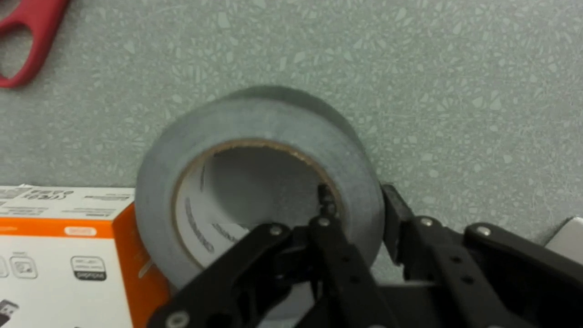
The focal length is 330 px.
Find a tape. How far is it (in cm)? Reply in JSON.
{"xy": [237, 163], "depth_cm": 19.8}
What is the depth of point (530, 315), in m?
0.106
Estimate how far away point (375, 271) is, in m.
0.220
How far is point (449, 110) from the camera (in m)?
0.181
